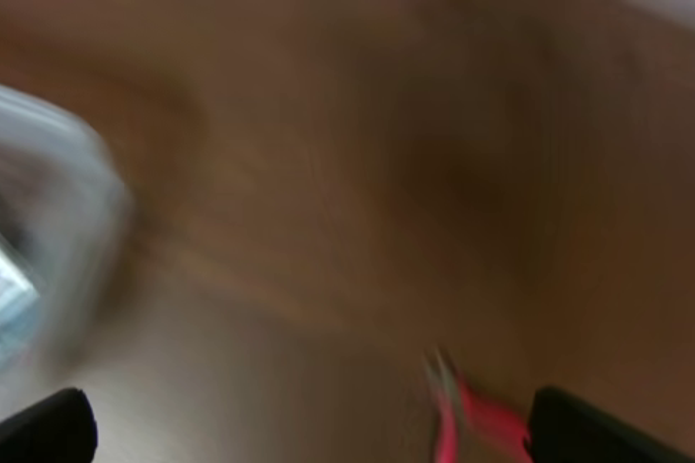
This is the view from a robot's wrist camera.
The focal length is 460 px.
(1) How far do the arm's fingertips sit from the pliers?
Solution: About 27.7cm from the pliers.
